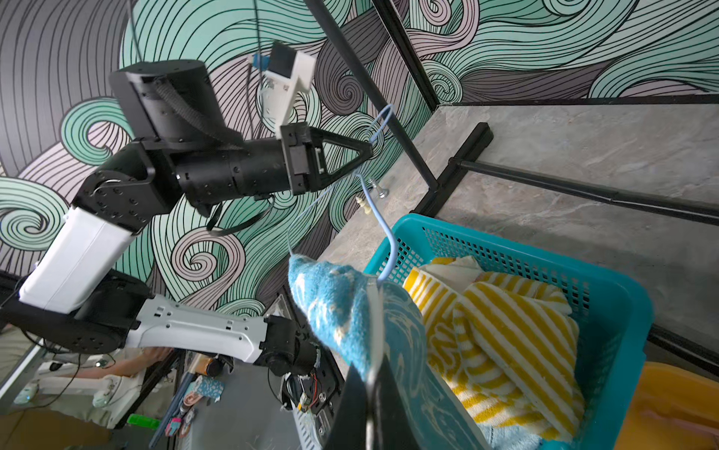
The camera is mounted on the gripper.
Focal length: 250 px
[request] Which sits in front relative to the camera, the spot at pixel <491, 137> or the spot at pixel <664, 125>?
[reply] spot at pixel <664, 125>
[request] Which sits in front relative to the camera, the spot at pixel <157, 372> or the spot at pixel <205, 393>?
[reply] spot at pixel <205, 393>
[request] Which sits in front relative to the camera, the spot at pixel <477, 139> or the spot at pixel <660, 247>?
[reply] spot at pixel <660, 247>
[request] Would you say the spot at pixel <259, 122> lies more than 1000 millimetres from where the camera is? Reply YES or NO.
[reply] NO
